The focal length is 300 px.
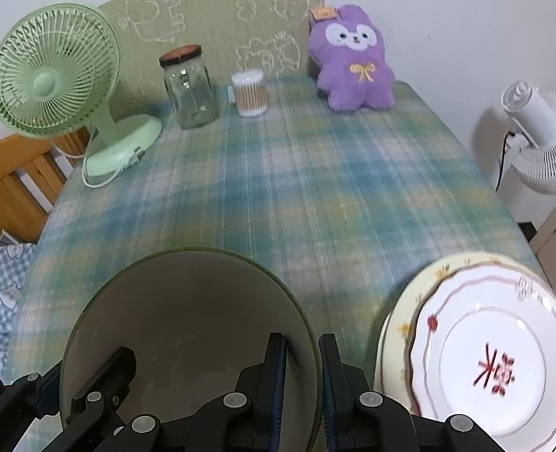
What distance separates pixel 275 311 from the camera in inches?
4.66

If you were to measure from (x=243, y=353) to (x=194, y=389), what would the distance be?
0.039 meters

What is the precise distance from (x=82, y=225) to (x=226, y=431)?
42.6cm

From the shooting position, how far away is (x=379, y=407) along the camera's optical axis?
6.6 cm

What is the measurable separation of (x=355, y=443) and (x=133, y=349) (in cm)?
12.8

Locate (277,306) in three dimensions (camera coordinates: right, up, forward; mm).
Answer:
(0, -32, 117)

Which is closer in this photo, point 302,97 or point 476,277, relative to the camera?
point 476,277

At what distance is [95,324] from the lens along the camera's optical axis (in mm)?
125

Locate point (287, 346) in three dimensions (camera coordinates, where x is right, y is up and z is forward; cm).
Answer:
(0.3, -4.7, 11.0)

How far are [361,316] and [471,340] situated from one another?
0.331 ft

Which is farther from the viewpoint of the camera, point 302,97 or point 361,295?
point 302,97

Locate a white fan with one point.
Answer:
(546,141)

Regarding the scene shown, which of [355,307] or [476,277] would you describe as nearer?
[476,277]

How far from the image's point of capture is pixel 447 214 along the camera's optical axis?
1.015ft

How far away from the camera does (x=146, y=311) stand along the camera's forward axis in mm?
143

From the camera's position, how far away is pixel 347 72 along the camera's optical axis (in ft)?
1.411

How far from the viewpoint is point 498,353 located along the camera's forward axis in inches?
7.01

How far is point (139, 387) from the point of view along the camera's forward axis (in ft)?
0.441
